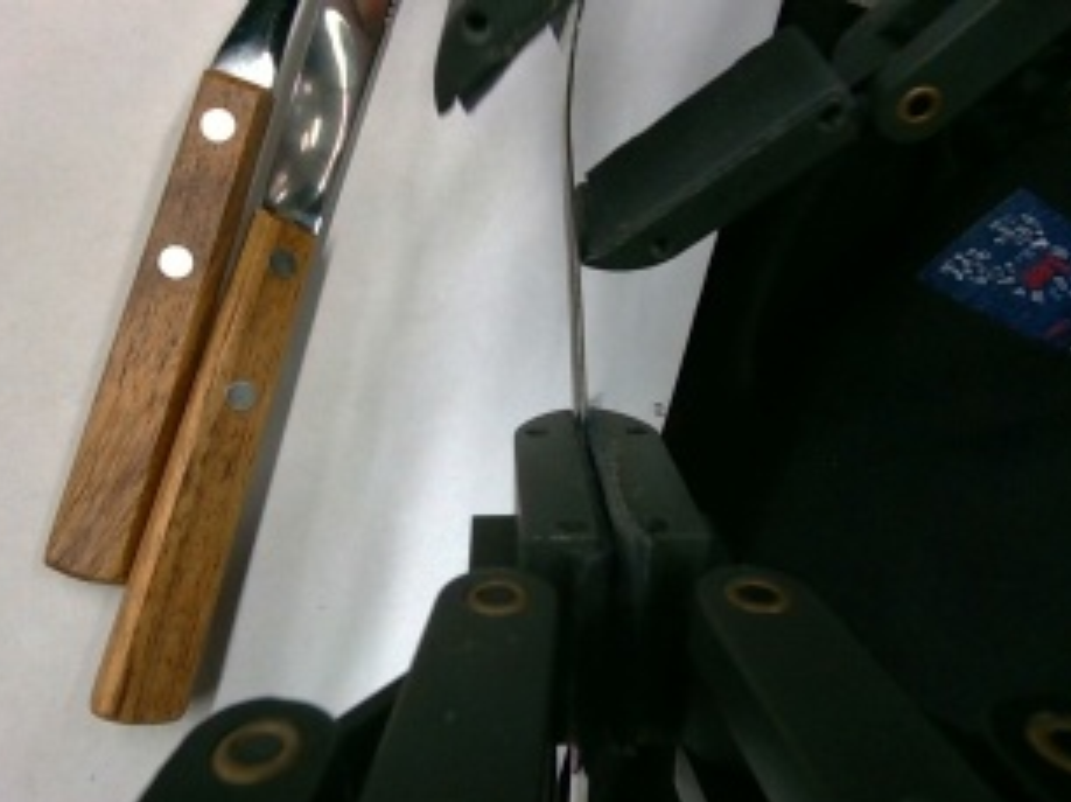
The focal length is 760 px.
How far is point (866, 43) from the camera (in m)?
0.103
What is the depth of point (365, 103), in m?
0.166
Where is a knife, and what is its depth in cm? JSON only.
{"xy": [201, 211], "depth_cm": 14.1}
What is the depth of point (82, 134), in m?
0.158
